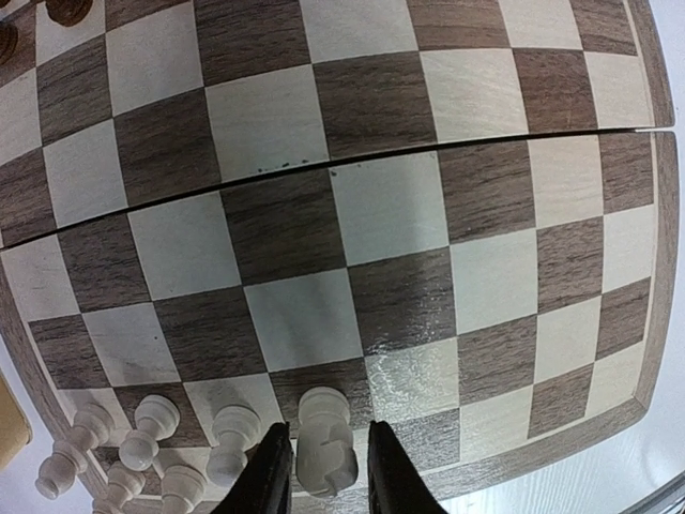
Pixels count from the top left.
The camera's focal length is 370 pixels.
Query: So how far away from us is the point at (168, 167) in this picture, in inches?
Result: Its depth is about 3.8 in.
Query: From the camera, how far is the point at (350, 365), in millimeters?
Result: Depth: 111 mm.
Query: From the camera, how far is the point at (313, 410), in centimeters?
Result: I'd estimate 10.5 cm.
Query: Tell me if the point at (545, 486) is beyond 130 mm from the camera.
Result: Yes
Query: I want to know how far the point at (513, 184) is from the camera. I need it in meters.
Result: 0.100 m, roughly.
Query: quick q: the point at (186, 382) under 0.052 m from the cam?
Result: No
